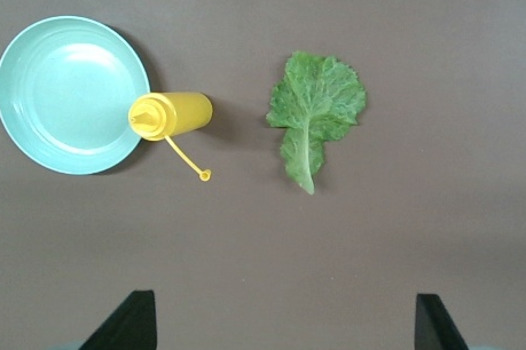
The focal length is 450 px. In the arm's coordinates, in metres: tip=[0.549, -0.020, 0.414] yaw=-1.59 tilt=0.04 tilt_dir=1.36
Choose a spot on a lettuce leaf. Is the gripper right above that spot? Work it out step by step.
Lettuce leaf: at (318, 101)
Spot straight below the gripper: (321, 155)
Error right in the picture: about -0.002 m
Error up in the picture: about 0.069 m
Picture right, in the arm's axes = (cos(yaw), sin(yaw)) = (cos(-1.59), sin(-1.59)) = (-0.019, -1.000)
Picture up, in the arm's axes = (-sin(yaw), cos(yaw)) = (1.000, -0.019)
Move = error right * picture right + error up * picture up = -0.002 * (-0.019, -1.000) + 0.069 * (1.000, -0.019) = (0.069, 0.001) m
Goal = tip + move = (0.549, -0.020) + (0.069, 0.001) = (0.618, -0.019) m
Distance to move = sqrt(0.069^2 + 0.001^2) = 0.069 m
Lined up (within 0.02 m)? 0.069 >= 0.02, so no
